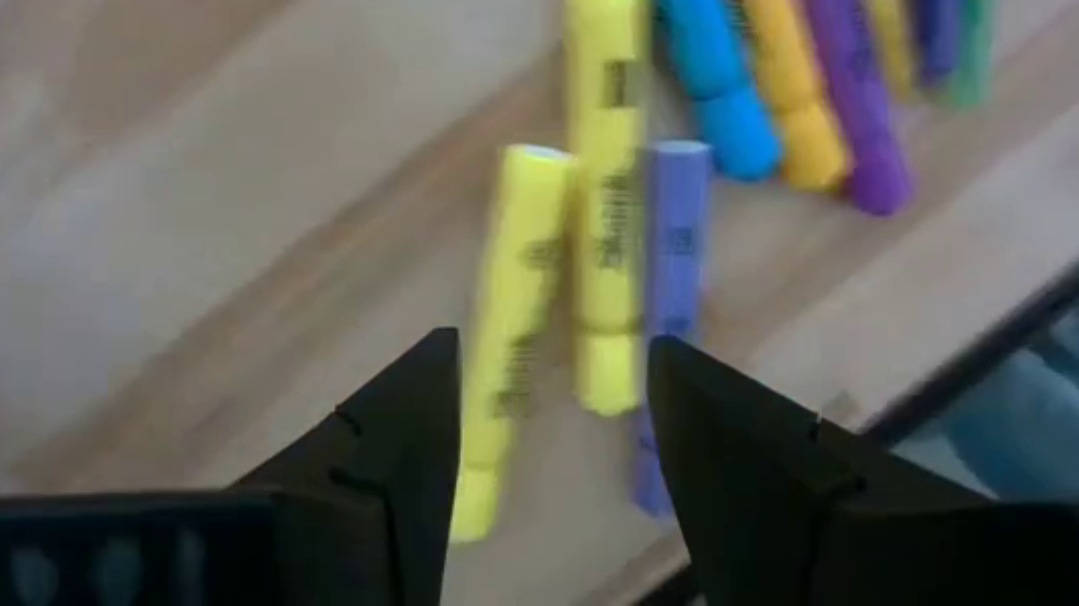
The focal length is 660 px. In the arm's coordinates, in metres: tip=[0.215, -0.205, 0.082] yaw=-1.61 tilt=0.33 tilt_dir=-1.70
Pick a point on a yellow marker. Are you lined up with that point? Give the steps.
Yellow marker: pixel (530, 203)
Going straight down, the gripper lands at: (451, 219)
Error right in the image ≈ 0.016 m
Error up in the image ≈ 0.009 m
Image right, in the arm's axes = (cos(yaw), sin(yaw)) = (cos(-1.61), sin(-1.61)) = (-0.039, -0.999)
Image up, in the arm's axes = (-sin(yaw), cos(yaw)) = (0.999, -0.039)
Move = error right × image right + error up × image up = 0.016 × (-0.039, -0.999) + 0.009 × (0.999, -0.039) = (0.008, -0.016) m
New position = tip + move = (0.215, -0.205) + (0.008, -0.016) = (0.223, -0.221) m
Distance to move = √(0.008² + (-0.016)²) = 0.018 m
Lined up (within 0.02 m)? 0.018 < 0.02, so yes
